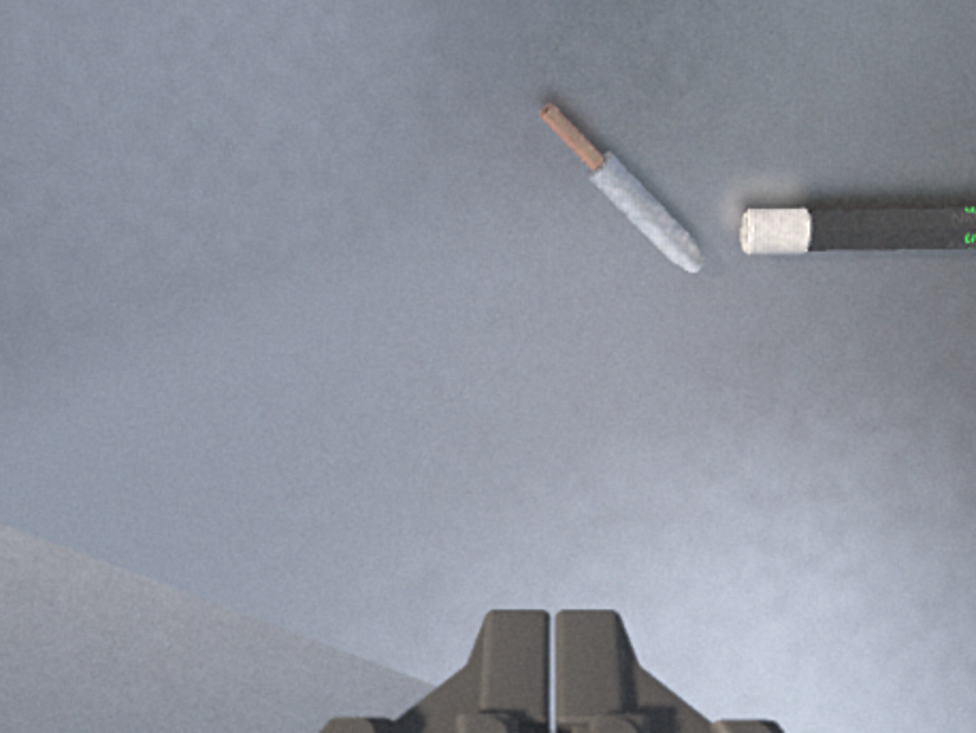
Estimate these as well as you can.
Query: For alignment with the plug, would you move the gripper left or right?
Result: Right
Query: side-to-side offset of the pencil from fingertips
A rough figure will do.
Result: Right by 83 mm
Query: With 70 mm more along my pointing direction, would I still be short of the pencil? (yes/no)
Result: Yes
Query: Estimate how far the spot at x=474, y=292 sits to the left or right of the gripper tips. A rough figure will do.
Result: Left by 21 mm
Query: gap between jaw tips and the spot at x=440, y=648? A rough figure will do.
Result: 219 mm
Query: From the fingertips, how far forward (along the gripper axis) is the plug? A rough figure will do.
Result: 108 mm
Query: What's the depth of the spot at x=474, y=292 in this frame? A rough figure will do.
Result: 210 mm
